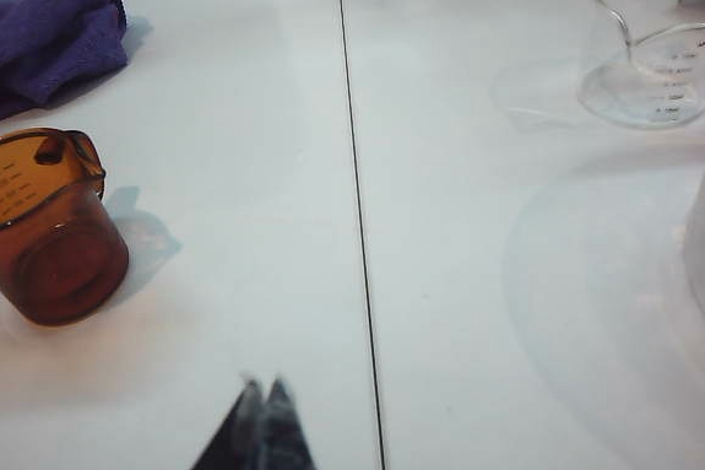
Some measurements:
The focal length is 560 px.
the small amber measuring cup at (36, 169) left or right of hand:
left
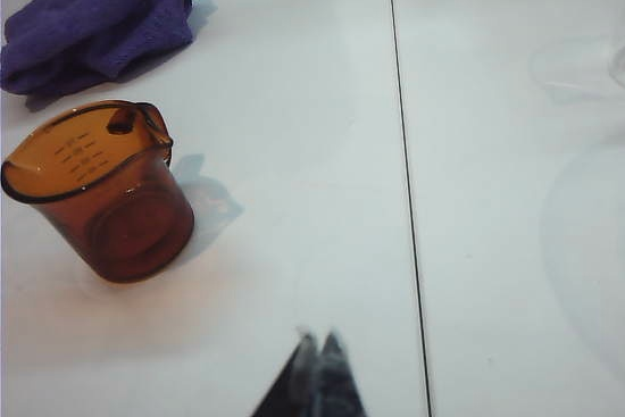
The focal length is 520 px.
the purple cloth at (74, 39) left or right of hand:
left
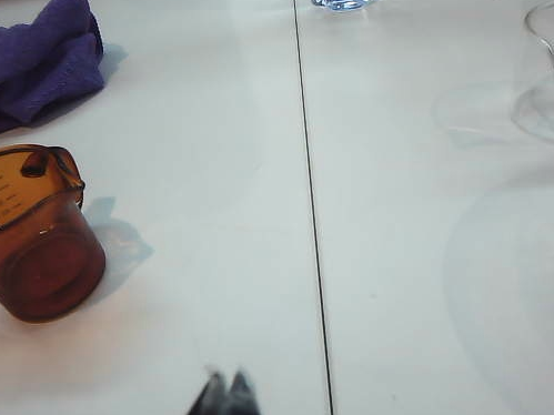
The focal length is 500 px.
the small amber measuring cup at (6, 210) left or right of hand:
left
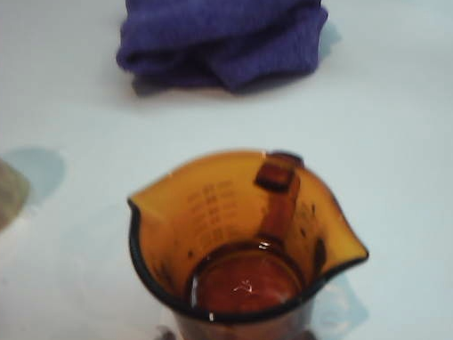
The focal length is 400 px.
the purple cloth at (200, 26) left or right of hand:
left
